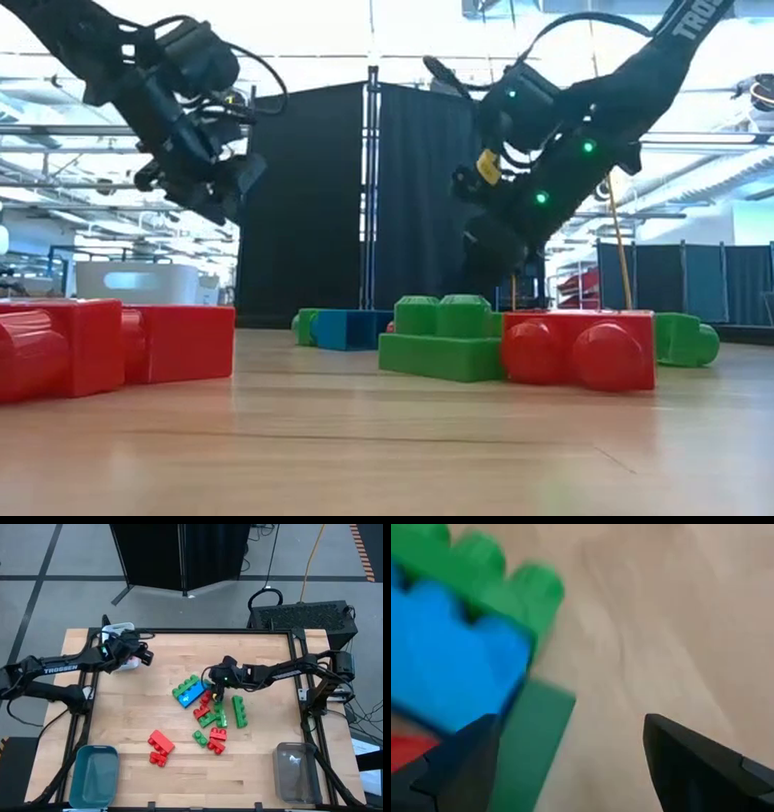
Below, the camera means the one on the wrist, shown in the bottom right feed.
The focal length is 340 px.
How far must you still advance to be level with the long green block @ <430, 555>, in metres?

0.052

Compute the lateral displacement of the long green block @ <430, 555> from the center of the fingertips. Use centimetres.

left by 5.7

